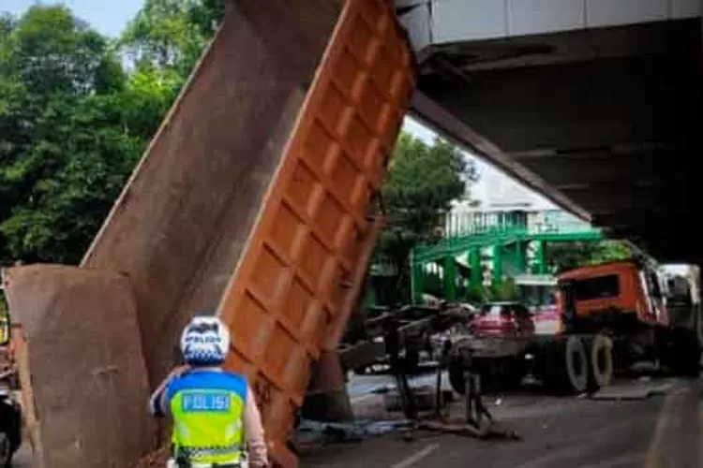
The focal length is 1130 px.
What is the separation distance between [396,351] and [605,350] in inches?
265

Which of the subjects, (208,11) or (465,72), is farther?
(208,11)

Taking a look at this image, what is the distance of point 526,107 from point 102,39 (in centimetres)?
1524

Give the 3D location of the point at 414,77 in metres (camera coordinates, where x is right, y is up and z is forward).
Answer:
(0.67, 1.67, 12.01)

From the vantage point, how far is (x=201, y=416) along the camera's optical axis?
4828 mm

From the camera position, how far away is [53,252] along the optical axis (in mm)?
24797

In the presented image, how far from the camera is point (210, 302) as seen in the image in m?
10.7

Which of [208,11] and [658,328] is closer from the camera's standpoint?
[658,328]

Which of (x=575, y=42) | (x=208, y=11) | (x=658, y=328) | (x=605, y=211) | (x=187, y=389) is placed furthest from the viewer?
(x=605, y=211)

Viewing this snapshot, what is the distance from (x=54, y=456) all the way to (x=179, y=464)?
3.39 m

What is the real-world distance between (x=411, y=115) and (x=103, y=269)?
747 centimetres

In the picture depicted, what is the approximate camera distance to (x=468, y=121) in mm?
17188

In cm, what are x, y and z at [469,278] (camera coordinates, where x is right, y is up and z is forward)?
(642, -243, 6181)

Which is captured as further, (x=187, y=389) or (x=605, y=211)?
(x=605, y=211)

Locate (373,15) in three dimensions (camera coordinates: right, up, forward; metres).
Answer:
(0.22, 2.18, 11.27)

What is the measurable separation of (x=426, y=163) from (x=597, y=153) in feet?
81.4

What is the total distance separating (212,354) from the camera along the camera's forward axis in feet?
15.9

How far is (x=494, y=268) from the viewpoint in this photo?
64.7 metres

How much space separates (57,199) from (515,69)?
13.6 meters

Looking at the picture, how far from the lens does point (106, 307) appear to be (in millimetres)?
9180

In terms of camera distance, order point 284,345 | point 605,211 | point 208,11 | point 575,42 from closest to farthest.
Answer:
point 284,345
point 575,42
point 208,11
point 605,211

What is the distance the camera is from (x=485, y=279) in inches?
2516

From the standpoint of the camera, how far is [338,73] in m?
10.5
